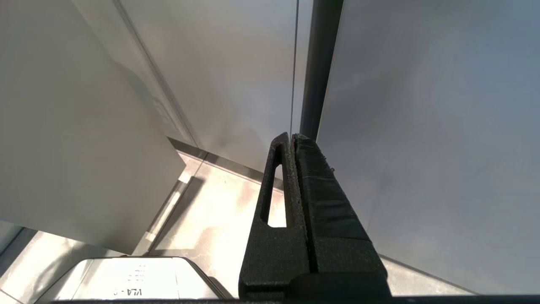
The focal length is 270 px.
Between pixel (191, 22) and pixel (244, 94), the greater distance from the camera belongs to pixel (244, 94).
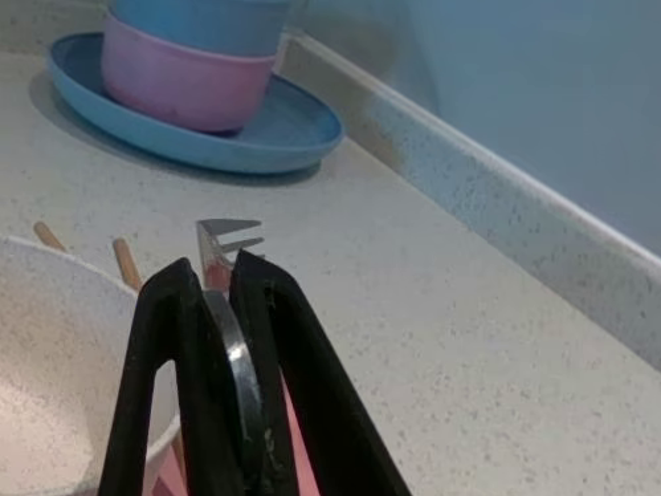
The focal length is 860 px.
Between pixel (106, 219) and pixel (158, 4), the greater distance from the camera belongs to pixel (158, 4).
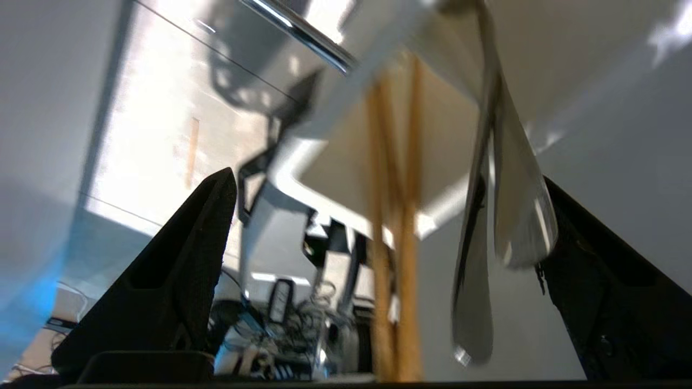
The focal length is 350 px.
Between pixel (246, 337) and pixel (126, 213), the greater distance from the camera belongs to pixel (246, 337).
